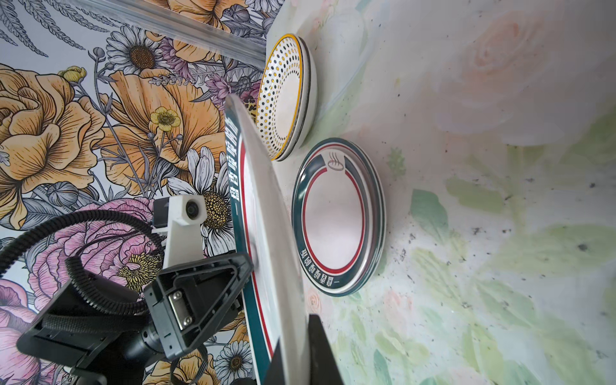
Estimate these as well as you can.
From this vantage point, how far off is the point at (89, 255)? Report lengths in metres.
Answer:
0.501 m
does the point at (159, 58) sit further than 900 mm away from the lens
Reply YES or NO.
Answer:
NO
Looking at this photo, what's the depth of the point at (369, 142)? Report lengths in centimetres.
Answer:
27.0 cm
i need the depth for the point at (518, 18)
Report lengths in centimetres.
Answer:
15.1 cm
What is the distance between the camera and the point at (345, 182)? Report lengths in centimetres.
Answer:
28.4 cm
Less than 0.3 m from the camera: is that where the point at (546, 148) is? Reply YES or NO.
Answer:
YES
